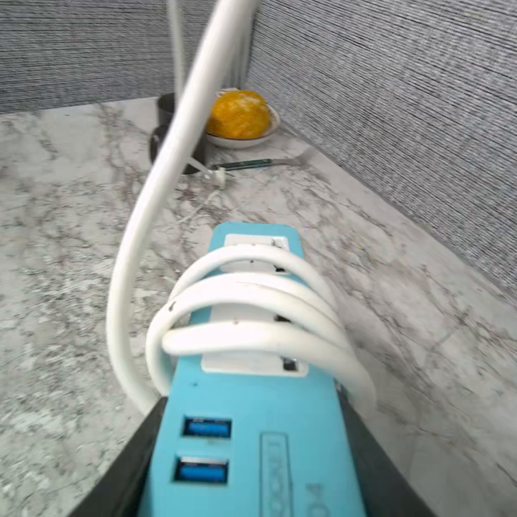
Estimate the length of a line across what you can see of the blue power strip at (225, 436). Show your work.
Real span ≈ 4.7 cm
Edges: (157, 436), (346, 436)
Span in pixels = 346 - 157 = 189 px
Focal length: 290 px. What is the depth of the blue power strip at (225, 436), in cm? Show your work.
Distance = focal length × real span / span in pixels = 290 × 4.7 / 189 = 7.2 cm
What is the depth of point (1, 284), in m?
0.330
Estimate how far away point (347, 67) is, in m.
0.555
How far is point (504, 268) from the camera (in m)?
0.412
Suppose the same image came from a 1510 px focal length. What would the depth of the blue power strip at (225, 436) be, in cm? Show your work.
Distance = focal length × real span / span in pixels = 1510 × 4.7 / 189 = 37.6 cm
